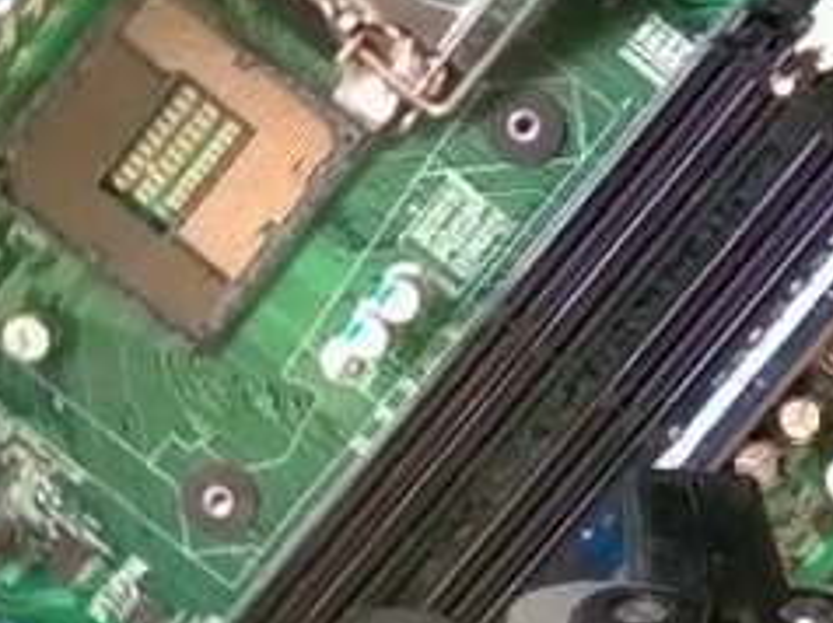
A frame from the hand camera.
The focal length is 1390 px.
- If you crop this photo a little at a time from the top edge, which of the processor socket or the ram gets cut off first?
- the processor socket
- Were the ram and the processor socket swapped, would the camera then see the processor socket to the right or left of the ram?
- right
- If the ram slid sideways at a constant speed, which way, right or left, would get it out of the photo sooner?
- right
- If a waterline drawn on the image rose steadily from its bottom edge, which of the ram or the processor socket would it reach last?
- the processor socket
